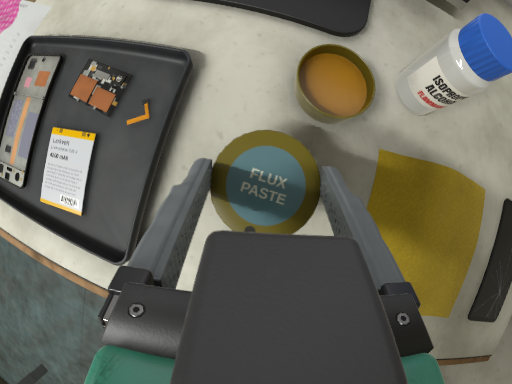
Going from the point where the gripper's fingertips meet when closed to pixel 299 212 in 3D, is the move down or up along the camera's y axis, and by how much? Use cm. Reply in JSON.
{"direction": "down", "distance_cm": 2.5}

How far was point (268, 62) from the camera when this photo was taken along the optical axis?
20.8 cm

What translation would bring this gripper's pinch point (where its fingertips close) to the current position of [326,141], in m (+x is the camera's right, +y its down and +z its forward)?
(0.052, -0.030, 0.041)

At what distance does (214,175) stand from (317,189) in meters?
0.065

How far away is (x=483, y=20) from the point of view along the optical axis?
9.2 centimetres

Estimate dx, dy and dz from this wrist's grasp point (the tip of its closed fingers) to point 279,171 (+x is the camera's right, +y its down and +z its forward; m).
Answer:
(0.008, -0.001, -0.006)

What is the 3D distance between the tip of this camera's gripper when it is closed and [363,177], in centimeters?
9.4

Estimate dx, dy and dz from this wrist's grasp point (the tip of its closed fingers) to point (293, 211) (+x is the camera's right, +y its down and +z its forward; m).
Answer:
(0.017, 0.024, -0.005)

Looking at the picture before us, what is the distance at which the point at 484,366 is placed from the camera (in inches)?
17.03

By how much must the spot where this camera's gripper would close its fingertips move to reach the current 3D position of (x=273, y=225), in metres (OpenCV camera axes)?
(0.004, 0.033, -0.004)

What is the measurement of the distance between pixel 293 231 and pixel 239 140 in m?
0.067

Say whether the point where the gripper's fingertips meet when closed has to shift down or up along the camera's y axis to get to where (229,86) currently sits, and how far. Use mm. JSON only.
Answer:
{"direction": "up", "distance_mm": 77}

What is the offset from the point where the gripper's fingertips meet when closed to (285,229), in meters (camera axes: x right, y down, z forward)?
(0.012, 0.036, -0.004)

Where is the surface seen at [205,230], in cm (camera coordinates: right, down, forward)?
(-4.1, 3.1, 21.0)

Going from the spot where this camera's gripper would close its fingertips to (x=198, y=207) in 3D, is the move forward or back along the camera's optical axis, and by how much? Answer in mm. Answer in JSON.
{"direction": "back", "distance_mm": 38}

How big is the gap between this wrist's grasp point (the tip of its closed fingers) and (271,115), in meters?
0.066

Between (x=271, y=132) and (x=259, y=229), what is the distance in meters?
0.061

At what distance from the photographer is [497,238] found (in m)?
0.209

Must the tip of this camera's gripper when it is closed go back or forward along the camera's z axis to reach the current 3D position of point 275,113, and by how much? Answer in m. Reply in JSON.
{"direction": "forward", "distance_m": 0.041}

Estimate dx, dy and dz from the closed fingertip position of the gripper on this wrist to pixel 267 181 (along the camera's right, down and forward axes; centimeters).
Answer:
(0.0, 0.5, -0.6)
